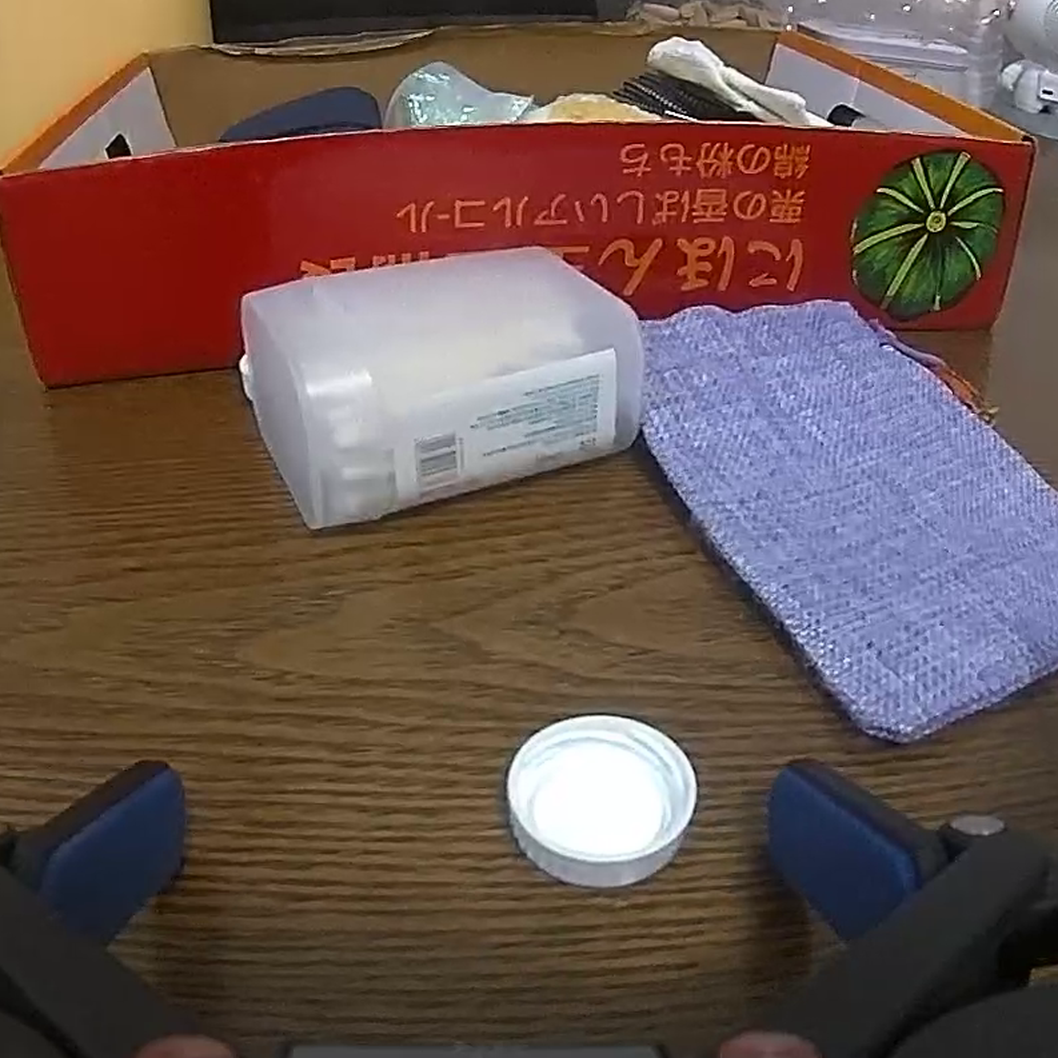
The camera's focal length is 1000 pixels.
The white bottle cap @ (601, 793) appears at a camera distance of 15.6 cm.
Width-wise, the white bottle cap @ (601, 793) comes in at 3.0 cm.
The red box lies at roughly 26.1 cm from the camera.
